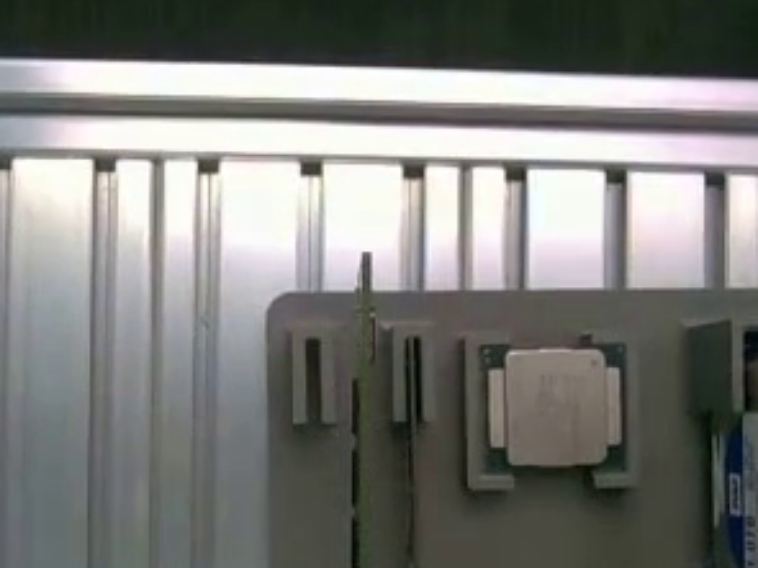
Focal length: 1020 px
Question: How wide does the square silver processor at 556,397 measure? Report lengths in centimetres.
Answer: 3.9 centimetres

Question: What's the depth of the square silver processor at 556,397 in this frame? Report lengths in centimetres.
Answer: 37.1 centimetres

